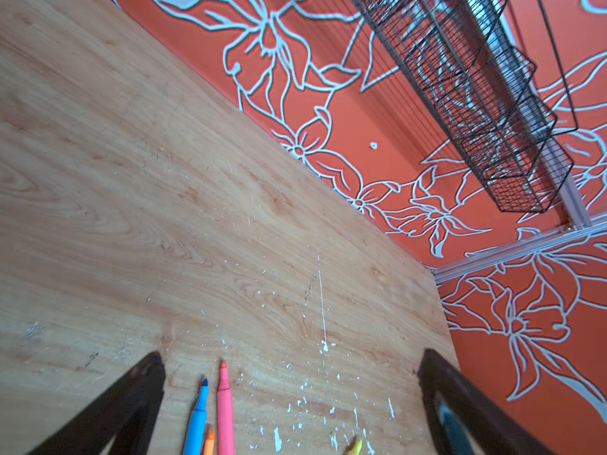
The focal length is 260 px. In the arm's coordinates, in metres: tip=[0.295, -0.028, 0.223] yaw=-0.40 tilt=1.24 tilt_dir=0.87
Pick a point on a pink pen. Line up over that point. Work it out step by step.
Pink pen: at (225, 402)
Where the gripper would land: (126, 405)
Offset right in the picture ≈ 0.088 m
Offset up in the picture ≈ 0.005 m
Picture right, in the arm's axes = (cos(yaw), sin(yaw)) = (cos(-0.40), sin(-0.40)) = (0.921, -0.389)
Picture up, in the arm's axes = (-sin(yaw), cos(yaw)) = (0.389, 0.921)
Move = offset right × picture right + offset up × picture up = 0.088 × (0.921, -0.389) + 0.005 × (0.389, 0.921) = (0.083, -0.030) m
Target = tip + move = (0.295, -0.028) + (0.083, -0.030) = (0.378, -0.058) m
Length of the move = √(0.083² + (-0.030)²) = 0.088 m
Lined up already (within 0.02 m)? 0.088 ≥ 0.02, so no
